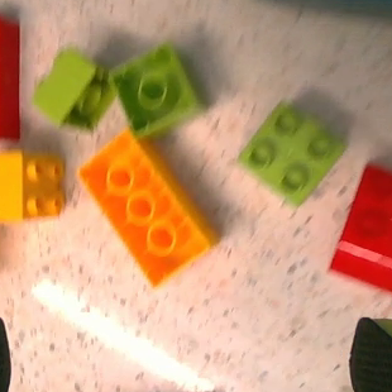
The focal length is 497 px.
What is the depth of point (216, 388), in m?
0.22
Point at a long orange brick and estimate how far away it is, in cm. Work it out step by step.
Position in the image: (146, 206)
Edges: (105, 147), (187, 264)
Apparent size = sqrt((187 - 105)^2 + (264 - 147)^2) = 143 px
Real size: about 6.3 cm
Distance from the camera = focal length * real size / apparent size = 497 * 6.3 / 143 = 21.9 cm
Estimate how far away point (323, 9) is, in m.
0.21
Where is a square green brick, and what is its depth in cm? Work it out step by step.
Position in the image: (291, 152)
Edges: (260, 126), (325, 177)
Apparent size = sqrt((325 - 260)^2 + (177 - 126)^2) = 83 px
Real size: about 3.2 cm
Distance from the camera = focal length * real size / apparent size = 497 * 3.2 / 83 = 19.2 cm
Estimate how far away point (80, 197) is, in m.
0.25
